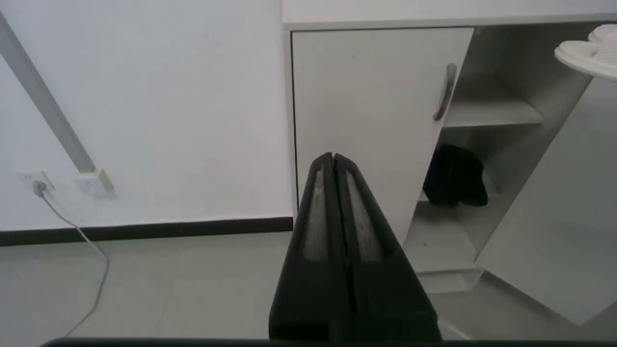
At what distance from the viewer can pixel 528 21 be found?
1.177 feet

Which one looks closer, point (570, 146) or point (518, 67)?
point (570, 146)

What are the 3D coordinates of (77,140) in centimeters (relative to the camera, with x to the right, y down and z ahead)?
(-51.2, -8.6, 70.9)

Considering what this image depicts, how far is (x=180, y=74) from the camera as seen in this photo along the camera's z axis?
2.056ft

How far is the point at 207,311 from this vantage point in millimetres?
796

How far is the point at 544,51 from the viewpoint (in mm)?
525

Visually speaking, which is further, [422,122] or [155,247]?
[155,247]

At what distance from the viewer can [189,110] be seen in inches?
26.78

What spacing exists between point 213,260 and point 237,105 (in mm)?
461

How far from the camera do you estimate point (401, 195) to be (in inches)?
21.61

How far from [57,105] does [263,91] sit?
427mm

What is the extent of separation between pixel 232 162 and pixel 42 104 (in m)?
0.393

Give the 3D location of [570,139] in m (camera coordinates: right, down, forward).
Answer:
(0.405, -0.060, 0.480)

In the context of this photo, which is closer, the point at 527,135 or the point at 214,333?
the point at 527,135

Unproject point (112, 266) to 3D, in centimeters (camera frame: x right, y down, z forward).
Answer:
(-54.3, 24.8, 88.7)

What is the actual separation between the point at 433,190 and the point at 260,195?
441mm

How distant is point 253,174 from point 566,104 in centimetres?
64.1

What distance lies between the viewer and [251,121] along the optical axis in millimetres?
707

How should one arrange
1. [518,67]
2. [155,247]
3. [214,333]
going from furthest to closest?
[155,247] > [214,333] > [518,67]

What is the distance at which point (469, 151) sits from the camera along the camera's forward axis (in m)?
0.702

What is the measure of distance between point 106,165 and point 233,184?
30.4 cm

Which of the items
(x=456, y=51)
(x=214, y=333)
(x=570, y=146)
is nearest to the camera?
(x=456, y=51)

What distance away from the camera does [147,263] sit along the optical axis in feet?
2.928
